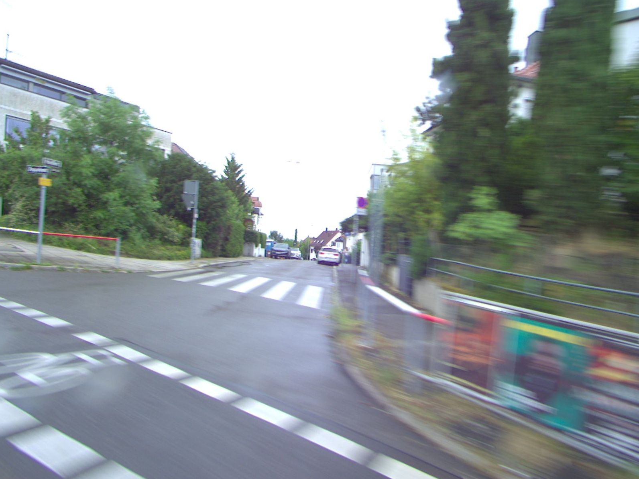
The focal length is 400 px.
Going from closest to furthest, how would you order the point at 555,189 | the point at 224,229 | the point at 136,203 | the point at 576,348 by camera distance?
the point at 576,348
the point at 555,189
the point at 136,203
the point at 224,229

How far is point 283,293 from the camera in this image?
37.6 feet

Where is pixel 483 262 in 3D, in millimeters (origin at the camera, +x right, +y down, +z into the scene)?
(2686, 373, 6387)

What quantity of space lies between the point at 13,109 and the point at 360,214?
23.0 m

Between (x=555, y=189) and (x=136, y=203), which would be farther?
(x=136, y=203)

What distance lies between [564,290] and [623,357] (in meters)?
2.57

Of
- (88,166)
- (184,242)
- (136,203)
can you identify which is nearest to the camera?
(88,166)

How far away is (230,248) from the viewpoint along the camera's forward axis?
27.7 meters

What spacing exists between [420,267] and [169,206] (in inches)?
759

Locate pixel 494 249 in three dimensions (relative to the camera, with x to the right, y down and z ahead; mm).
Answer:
(2881, 157, 6441)

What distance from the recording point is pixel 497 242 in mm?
5996

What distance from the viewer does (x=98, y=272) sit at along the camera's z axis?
12.3 m

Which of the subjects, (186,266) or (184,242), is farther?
(184,242)

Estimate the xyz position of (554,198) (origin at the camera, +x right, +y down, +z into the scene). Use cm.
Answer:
(362, -60, 599)

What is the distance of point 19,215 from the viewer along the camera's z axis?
1696 centimetres

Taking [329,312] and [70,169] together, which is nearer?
[329,312]

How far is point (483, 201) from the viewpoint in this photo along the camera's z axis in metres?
6.98

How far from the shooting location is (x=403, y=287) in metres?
11.7

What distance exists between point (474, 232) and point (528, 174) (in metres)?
1.92

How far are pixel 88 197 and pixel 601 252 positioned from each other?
18894 millimetres

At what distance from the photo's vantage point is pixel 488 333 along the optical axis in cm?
353

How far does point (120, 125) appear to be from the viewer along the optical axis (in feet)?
57.6

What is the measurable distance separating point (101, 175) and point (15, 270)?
25.6 ft
